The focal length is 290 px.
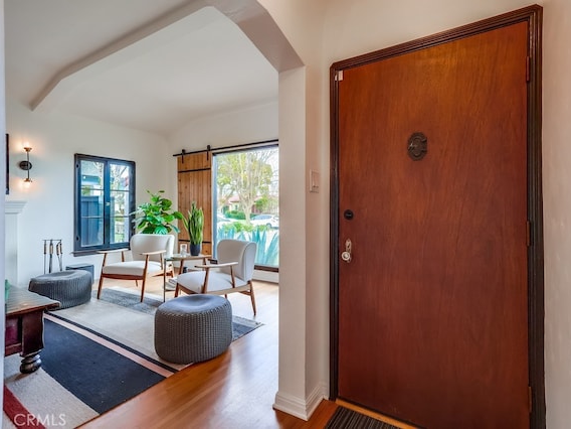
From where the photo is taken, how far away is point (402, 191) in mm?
1495

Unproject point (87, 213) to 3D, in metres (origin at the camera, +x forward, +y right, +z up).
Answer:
(4.64, -3.12, 0.01)

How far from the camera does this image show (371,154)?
1.57 m

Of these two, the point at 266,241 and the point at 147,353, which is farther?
the point at 266,241

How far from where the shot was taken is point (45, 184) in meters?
4.17

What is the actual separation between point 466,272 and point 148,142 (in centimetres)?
552

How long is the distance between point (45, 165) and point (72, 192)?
19.6 inches

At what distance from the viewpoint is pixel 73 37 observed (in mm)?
2791

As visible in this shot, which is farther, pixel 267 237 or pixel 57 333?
pixel 267 237

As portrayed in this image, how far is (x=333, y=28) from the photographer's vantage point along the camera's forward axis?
1718 millimetres

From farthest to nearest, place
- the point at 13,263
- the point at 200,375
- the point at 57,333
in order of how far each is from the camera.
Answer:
the point at 13,263
the point at 57,333
the point at 200,375

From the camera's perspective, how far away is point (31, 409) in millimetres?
1622

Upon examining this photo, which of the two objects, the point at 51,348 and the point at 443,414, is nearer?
the point at 443,414

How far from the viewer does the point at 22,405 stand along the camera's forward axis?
1.65m

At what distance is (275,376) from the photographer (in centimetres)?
198

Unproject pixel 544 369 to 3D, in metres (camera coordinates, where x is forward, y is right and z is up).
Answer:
(1.21, 1.07, -0.64)

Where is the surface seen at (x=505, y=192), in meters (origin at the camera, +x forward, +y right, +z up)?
(1.28, 0.97, 0.10)

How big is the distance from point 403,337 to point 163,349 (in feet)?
5.41

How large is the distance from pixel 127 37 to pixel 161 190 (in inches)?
120

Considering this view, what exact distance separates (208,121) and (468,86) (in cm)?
449

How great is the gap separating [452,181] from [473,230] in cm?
24

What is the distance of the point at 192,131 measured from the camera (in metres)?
5.34

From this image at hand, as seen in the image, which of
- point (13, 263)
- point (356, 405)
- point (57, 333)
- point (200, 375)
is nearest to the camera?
point (356, 405)
